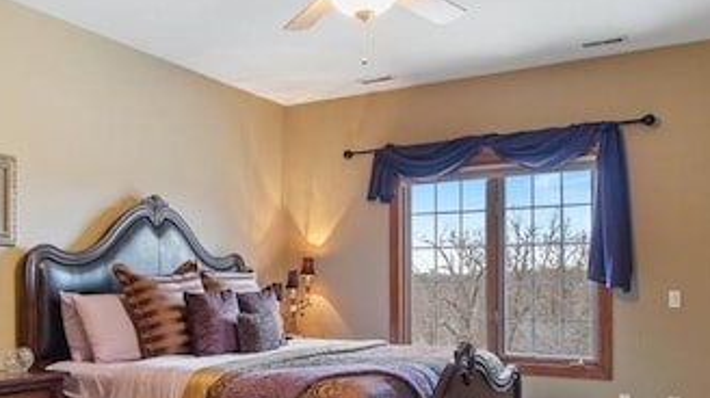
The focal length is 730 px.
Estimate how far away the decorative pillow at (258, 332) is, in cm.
425.0
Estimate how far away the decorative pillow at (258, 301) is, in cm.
451.0
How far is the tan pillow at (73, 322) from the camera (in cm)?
408.6
